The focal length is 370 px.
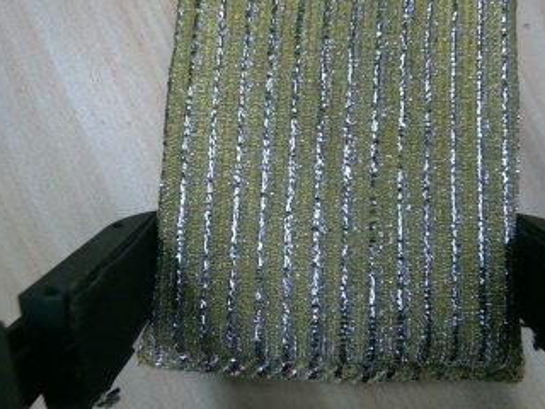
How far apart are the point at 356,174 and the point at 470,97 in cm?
3.2

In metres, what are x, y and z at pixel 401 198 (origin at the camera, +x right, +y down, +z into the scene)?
(0.028, -0.001, 0.079)

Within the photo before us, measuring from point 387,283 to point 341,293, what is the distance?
10mm

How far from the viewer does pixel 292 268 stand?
8.0 cm

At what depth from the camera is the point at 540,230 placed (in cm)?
7.1

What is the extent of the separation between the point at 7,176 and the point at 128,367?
0.062 m

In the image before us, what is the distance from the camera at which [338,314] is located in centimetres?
7.8

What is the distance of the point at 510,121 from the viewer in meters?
0.079

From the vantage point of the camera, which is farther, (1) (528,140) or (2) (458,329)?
(1) (528,140)

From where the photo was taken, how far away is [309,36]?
0.278 feet

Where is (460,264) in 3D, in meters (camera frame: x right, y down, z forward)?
(0.040, 0.013, 0.076)

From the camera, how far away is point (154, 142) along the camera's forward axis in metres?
0.105

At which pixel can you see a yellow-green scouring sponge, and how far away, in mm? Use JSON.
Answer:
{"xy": [339, 190], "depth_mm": 81}

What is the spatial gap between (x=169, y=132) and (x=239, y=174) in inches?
0.75

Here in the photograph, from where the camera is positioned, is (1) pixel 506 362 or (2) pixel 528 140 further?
(2) pixel 528 140

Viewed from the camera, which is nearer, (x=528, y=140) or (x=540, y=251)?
(x=540, y=251)

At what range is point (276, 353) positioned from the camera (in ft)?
0.258

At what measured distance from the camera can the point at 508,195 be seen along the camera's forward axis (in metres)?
0.077
